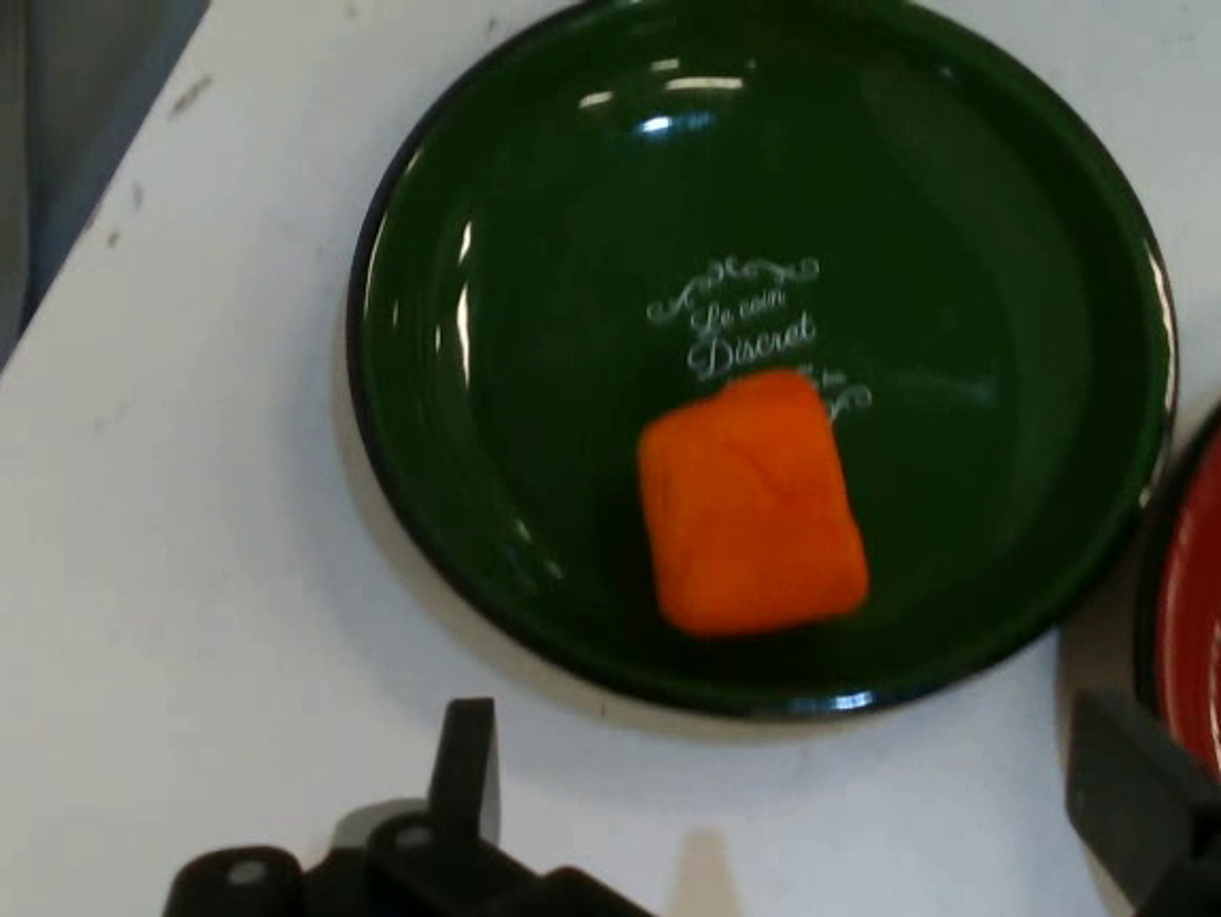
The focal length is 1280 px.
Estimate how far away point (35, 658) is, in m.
0.35
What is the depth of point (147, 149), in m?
0.42
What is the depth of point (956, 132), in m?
0.39
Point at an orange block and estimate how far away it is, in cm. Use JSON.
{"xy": [754, 530], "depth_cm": 31.0}
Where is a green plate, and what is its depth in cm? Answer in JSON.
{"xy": [541, 320], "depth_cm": 38.7}
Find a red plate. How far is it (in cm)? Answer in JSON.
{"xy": [1190, 618], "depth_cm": 31.3}
